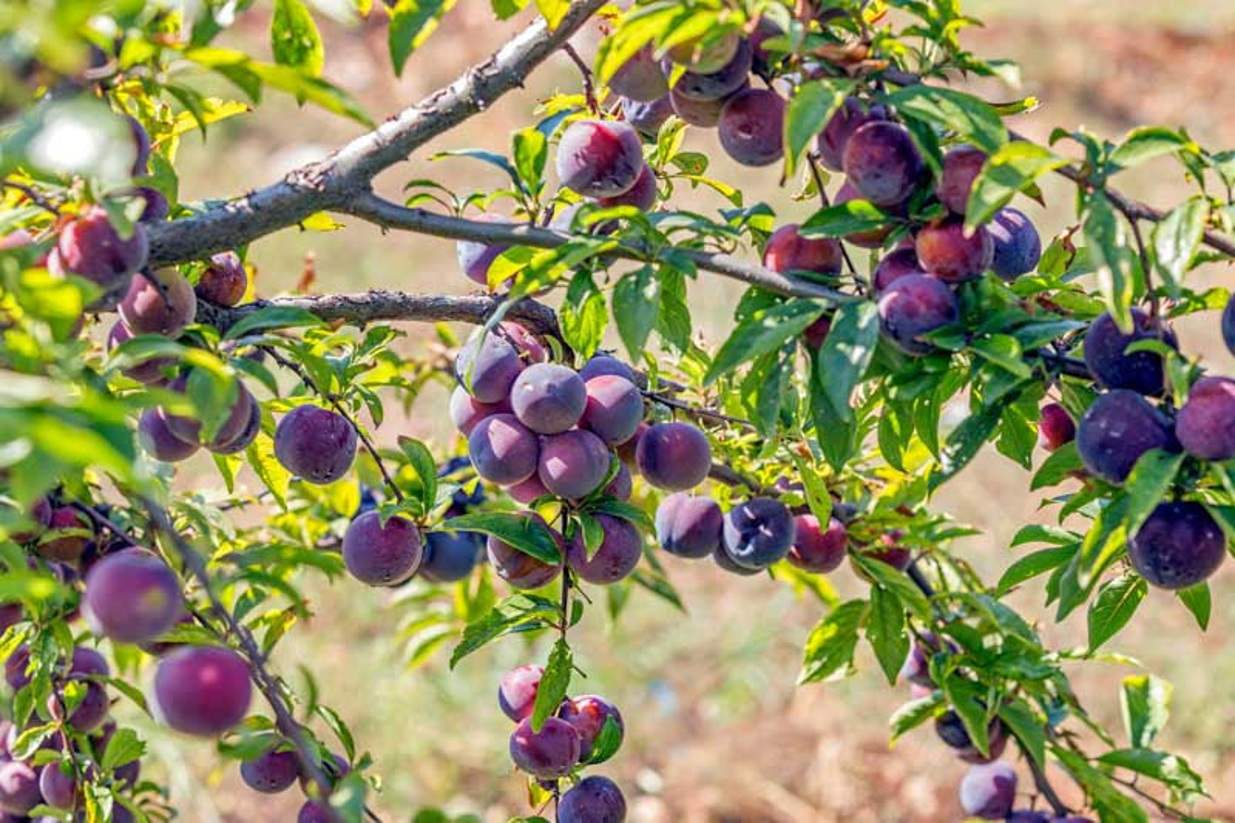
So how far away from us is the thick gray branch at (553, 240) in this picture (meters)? 1.021 m
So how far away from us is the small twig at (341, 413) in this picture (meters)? 1.136 m
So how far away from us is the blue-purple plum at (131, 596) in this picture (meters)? 0.847 m
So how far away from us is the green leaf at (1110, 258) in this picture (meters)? 0.905 m
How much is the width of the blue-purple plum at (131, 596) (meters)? 0.040 m
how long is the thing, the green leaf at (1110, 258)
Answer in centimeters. 6.2 cm
